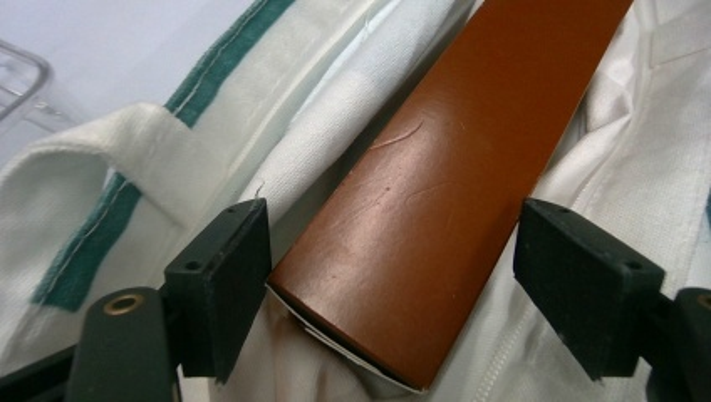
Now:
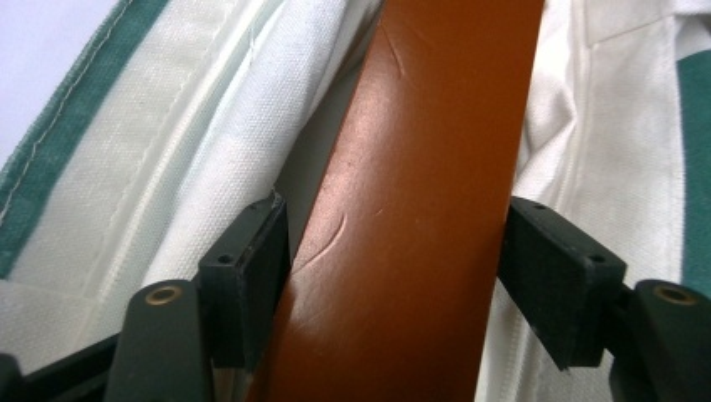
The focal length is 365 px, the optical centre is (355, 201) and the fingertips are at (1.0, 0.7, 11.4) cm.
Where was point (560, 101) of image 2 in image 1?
[620, 102]
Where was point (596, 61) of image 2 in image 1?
[656, 77]
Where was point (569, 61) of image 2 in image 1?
[632, 76]
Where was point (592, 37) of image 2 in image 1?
[655, 60]
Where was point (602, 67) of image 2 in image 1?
[662, 82]
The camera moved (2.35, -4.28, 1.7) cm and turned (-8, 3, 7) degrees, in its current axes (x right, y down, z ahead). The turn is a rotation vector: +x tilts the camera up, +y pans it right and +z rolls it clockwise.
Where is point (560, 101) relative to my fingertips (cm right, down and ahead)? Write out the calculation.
Same point in image 1: (620, 102)
Lens distortion: small
Without the rotation = (620, 102) rotated by (8, -3, -7) degrees = (588, 18)
Disparity in y = 18 − 101 = -83 px
Pixels from centre = 18 − 201 = -183 px
Depth = (focal length × move down − pixels from centre × move ahead) ÷ disparity = (365 × (-4.28) − (-183) × 1.7) ÷ (-83) = (-1562.2 − (-311.1)) ÷ (-83) = -1251.1 ÷ (-83) = 15.1 cm
Right of the camera = (x − centre x) × depth ÷ focal length = (560 − 355) × 15.1 ÷ 365 = 8.5 cm
Down from the camera = (y − centre y) × depth ÷ focal length = (101 − 201) × 15.1 ÷ 365 = -4.1 cm
Offset = (right, down, depth) − fingertips = (8.5, -4.1, 15.1) − (1.0, 0.7, 11.4) = (7.5, -4.8, 3.7) cm
Would closing now pinch that exact spot? no
